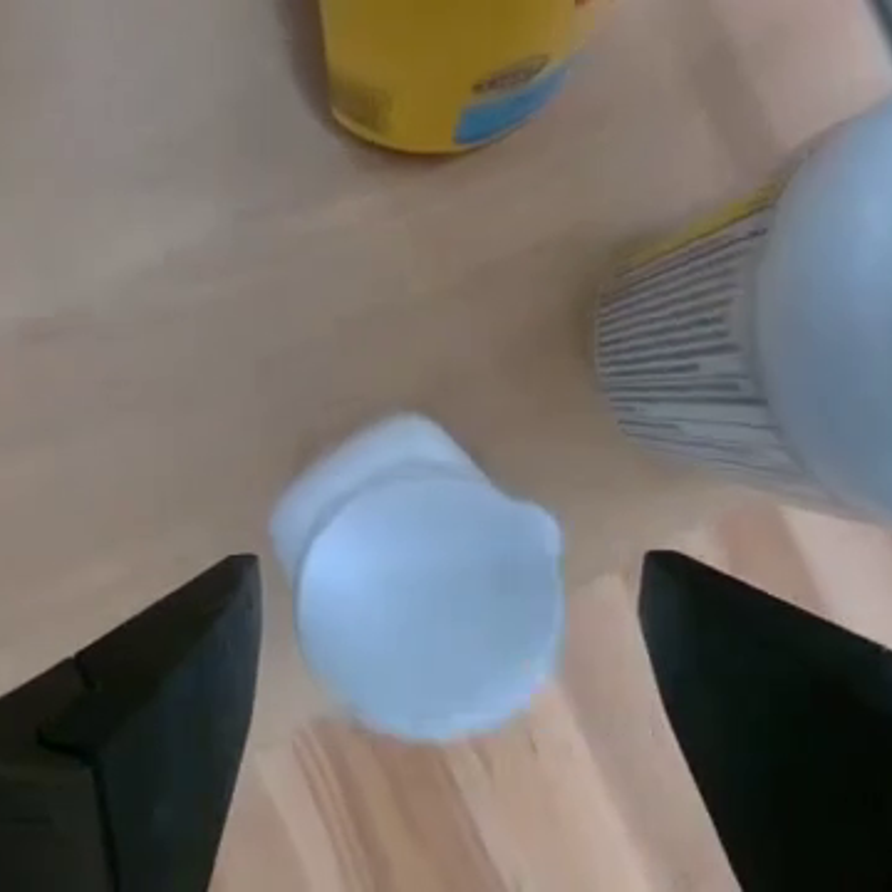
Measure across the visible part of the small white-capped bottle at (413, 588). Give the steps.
Real size ≈ 3.8 cm
Endpoints: (329, 695), (497, 483)
Size in pixels = √((497 − 329)² + (695 − 483)²) = 270 px
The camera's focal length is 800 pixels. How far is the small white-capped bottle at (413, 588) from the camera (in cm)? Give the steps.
Distance = focal length × real size / size in pixels = 800 × 3.8 / 270 = 11.3 cm
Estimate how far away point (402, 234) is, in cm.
19.0
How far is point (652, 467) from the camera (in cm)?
19.5
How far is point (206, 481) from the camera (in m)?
0.193
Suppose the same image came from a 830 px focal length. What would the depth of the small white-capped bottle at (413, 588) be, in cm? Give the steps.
Distance = focal length × real size / size in pixels = 830 × 3.8 / 270 = 11.7 cm
